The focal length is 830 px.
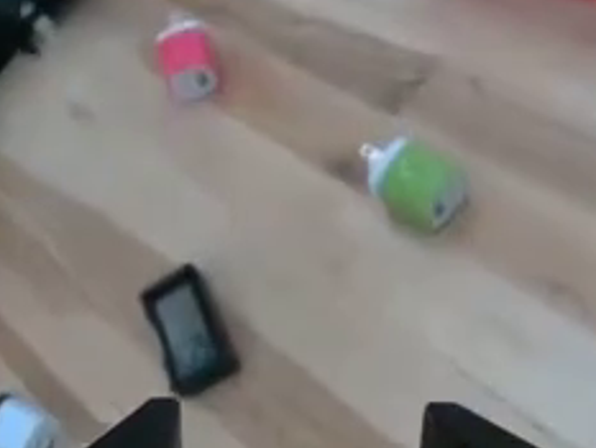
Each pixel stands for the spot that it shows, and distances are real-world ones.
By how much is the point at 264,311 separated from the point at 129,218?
0.12 metres

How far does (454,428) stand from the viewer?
3.75 inches

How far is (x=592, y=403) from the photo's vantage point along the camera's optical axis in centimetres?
34.4

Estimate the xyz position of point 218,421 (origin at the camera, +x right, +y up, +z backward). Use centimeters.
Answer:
(-4.0, -9.8, -40.3)

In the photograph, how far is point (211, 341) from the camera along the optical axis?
16.20 inches

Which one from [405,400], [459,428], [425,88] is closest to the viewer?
[459,428]

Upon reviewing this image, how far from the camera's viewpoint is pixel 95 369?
445mm

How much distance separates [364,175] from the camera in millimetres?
436

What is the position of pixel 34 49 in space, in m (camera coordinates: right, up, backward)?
(-0.190, 0.124, -0.590)

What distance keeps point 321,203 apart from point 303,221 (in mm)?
13

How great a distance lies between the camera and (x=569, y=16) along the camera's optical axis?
0.43 meters

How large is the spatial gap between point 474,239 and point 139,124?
0.23 metres

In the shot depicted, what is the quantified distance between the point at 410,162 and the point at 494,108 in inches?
2.44

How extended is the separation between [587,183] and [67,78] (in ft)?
1.14

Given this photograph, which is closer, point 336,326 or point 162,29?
point 336,326

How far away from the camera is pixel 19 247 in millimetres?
511

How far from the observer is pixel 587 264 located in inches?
14.62

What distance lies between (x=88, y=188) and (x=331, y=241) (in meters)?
0.17

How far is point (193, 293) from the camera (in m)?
0.43

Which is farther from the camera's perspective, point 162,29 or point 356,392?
point 162,29

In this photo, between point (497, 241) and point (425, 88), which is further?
point (425, 88)

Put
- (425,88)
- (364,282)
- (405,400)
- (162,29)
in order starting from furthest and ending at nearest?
(162,29), (425,88), (364,282), (405,400)

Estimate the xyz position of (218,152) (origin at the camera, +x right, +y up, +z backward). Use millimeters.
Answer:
(-47, 41, -482)
